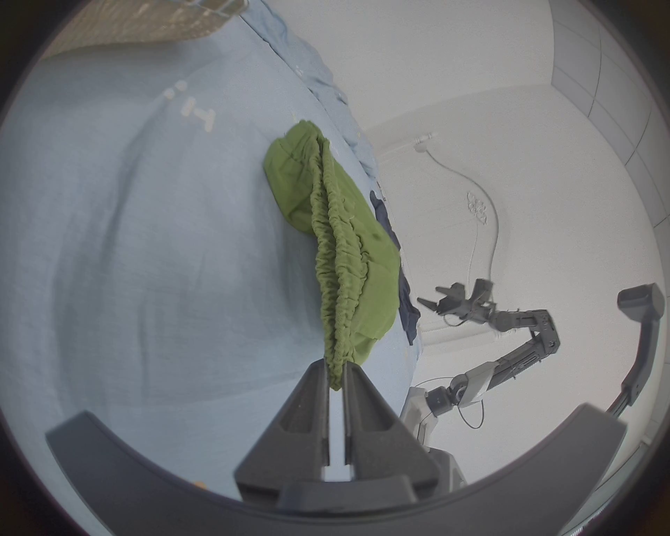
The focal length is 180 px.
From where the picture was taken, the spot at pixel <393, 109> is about 1324mm away.
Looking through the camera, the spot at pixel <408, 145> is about 1169mm away.
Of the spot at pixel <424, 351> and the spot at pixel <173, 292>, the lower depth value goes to the spot at pixel <173, 292>.
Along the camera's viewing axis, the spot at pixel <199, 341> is 76mm out.
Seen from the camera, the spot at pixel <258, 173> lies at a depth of 150mm.
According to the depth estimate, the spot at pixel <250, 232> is 127mm from the camera.
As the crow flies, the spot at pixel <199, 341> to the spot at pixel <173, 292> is 28mm.
